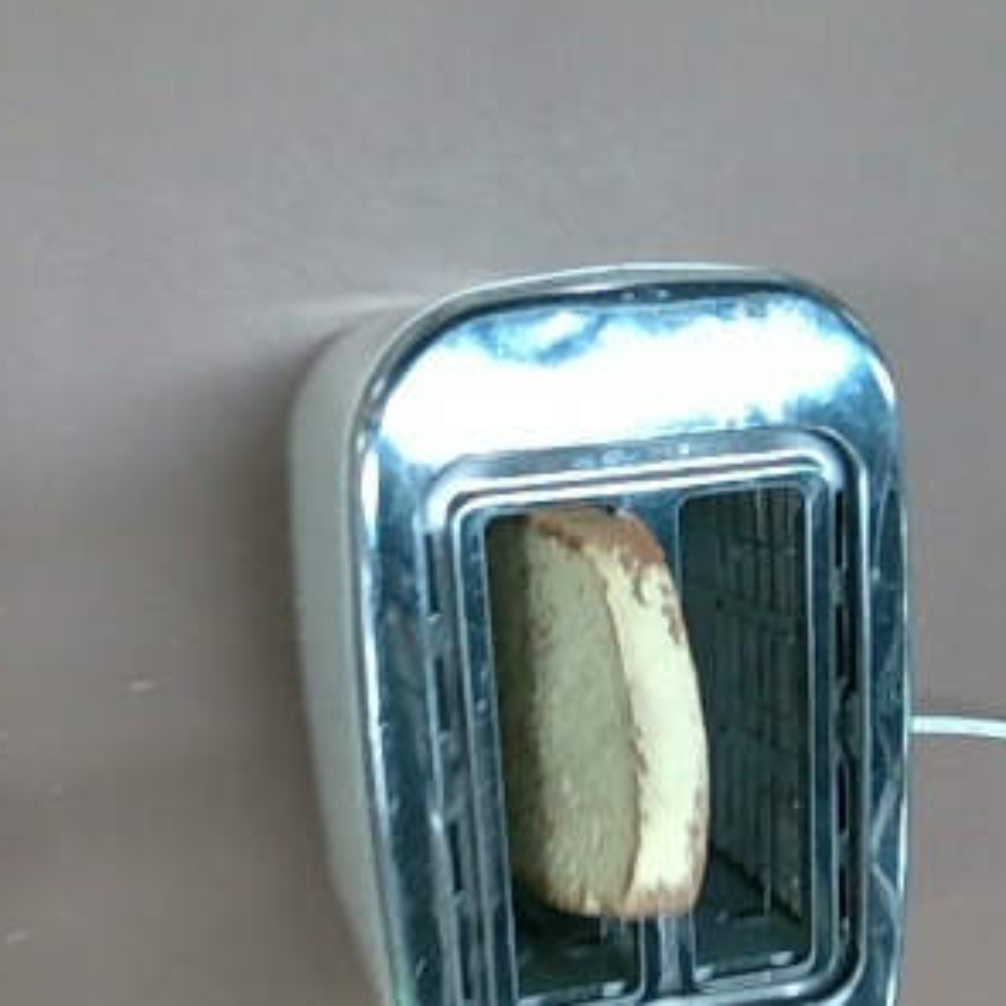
Tip to tip, the bread @ [598, 690] measures about 10 cm.
